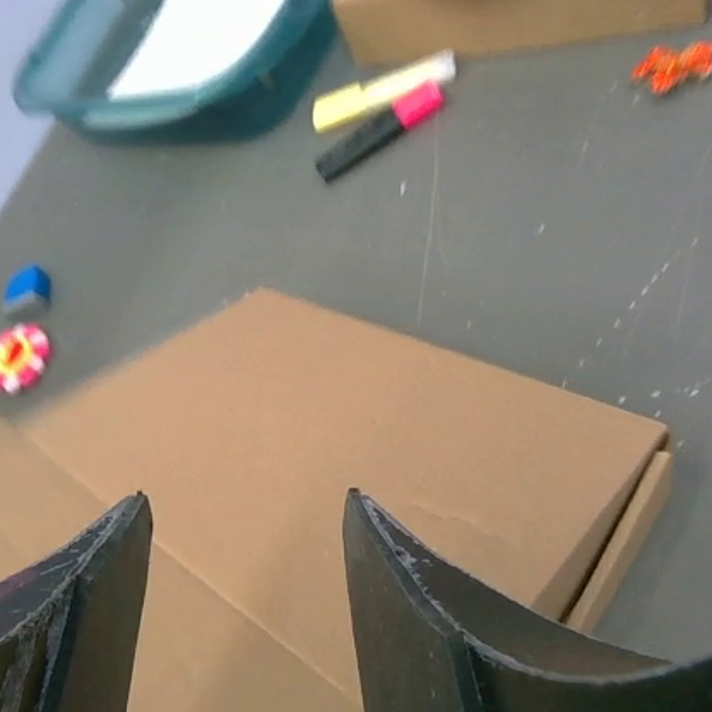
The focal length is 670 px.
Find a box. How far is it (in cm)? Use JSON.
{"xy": [384, 29], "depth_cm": 53.0}
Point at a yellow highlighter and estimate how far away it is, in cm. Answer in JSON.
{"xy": [356, 101], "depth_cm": 53.9}
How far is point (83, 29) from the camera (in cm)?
76.6
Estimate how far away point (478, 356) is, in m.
0.409
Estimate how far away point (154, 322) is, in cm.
57.0
